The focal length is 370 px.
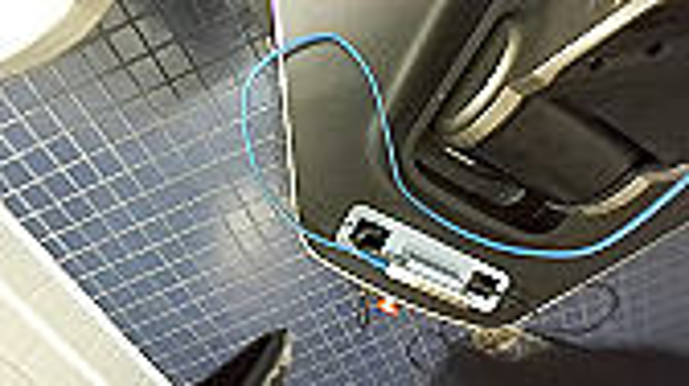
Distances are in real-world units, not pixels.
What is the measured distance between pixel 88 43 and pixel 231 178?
0.323 metres

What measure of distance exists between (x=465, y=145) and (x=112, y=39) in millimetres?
610

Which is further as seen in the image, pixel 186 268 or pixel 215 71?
pixel 186 268

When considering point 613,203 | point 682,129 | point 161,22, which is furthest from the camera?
point 161,22

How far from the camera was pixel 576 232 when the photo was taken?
43.6 cm

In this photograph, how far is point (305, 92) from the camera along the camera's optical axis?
34.9cm

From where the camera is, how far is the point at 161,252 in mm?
774

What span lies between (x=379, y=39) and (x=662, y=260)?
1023 millimetres

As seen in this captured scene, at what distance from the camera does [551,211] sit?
422 mm

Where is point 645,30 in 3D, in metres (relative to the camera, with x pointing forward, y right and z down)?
(0.219, 0.185, -0.104)

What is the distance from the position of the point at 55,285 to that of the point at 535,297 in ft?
2.872

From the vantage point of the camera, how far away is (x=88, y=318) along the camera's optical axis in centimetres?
78.6

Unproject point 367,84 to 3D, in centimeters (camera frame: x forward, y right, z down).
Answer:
(35.4, 2.7, -11.5)

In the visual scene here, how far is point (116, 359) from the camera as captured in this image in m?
0.814

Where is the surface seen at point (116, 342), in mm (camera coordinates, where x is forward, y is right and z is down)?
(828, -503, 316)

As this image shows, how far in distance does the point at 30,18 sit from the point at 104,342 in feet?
2.546

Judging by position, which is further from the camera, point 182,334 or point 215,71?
point 182,334

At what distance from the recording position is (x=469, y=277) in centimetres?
43.7

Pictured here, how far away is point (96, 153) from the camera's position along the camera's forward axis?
2.237ft

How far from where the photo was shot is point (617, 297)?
3.163 ft

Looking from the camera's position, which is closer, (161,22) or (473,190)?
(473,190)

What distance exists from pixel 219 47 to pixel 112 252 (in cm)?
47.6

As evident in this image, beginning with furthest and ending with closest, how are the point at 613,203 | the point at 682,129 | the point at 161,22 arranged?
the point at 161,22
the point at 613,203
the point at 682,129
